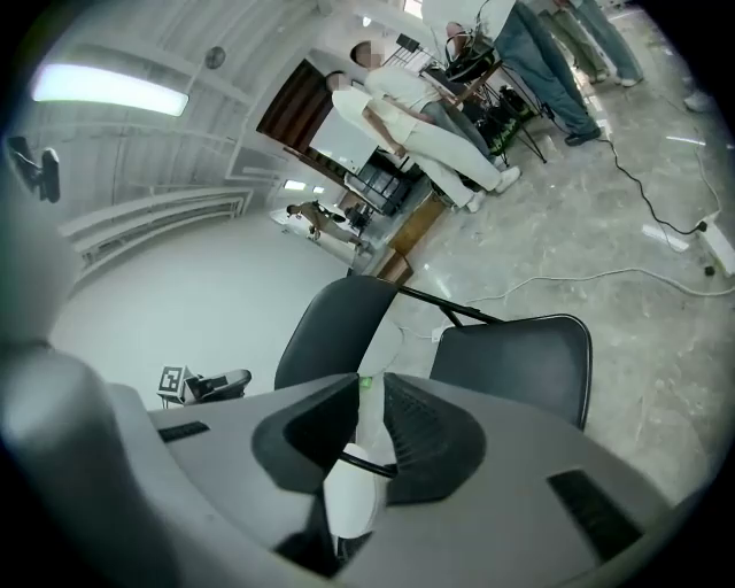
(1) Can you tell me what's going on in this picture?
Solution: A tilted wide-angle view from a gripper shows a black folding chair in front of it, with several people standing in a large white-walled room with cables on the floor.
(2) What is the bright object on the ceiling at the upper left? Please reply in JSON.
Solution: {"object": "ceiling light"}
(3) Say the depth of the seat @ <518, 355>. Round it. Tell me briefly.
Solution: 0.29m or so.
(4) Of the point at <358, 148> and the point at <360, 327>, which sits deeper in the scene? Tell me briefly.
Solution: The farther one is the point at <358, 148>.
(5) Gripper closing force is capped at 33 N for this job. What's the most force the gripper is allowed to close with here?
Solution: The gripper may close with at most 33 N.
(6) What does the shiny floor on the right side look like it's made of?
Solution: Polished stone or tile
